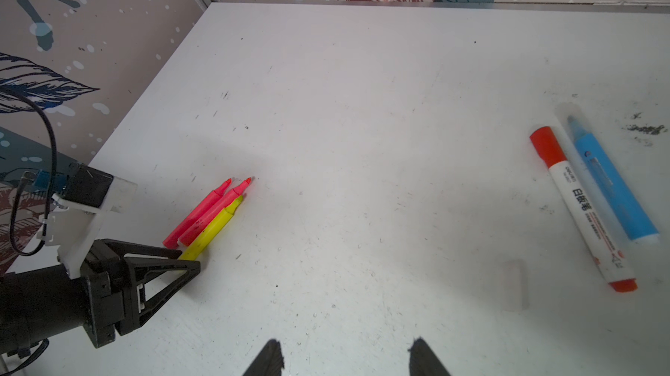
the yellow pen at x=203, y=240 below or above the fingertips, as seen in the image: above
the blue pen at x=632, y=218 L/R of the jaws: right
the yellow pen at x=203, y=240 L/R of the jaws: left
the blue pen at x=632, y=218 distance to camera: 20.2 cm
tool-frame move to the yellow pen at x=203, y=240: left: 18.0 cm / down: 9.4 cm / forward: 21.3 cm
